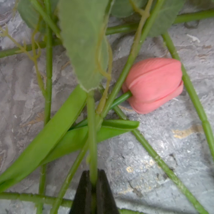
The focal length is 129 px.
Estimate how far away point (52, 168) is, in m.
0.116
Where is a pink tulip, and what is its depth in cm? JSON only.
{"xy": [153, 84], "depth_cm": 8.1}
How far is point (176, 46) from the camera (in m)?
0.114
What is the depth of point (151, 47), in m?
0.114
